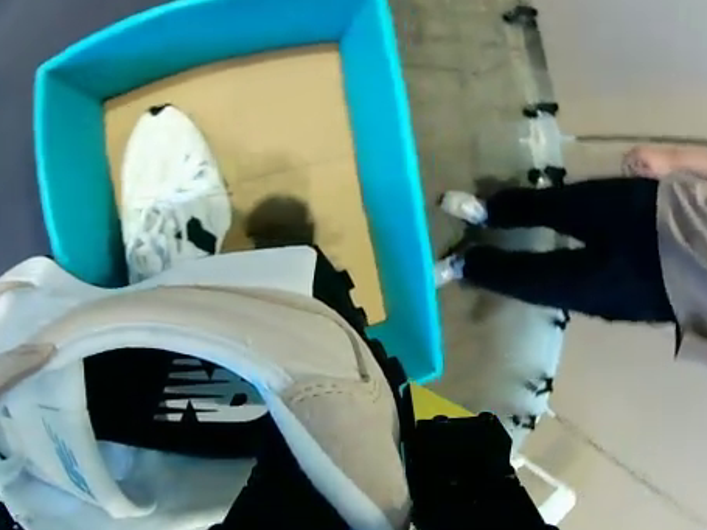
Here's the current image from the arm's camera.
Q1. Estimate the camera's range to the shoebox at pixel (386,195).
A1. about 30.5 centimeters

Q2. Distance, the surface at (159,67) to the shoebox at pixel (386,195)?
A2. about 27.8 centimeters

Q3. The surface at (599,310) further away than the surface at (448,122)? Yes or no?
A3. no

Q4. Which object lies further away from the lens, the surface at (159,67) or the surface at (451,151)?
A4. the surface at (451,151)

Q5. please estimate depth for the surface at (488,306)
A5. about 147.2 centimeters

Q6. Tell me the distance from the viewpoint to the surface at (552,485).
A6. about 116.5 centimeters

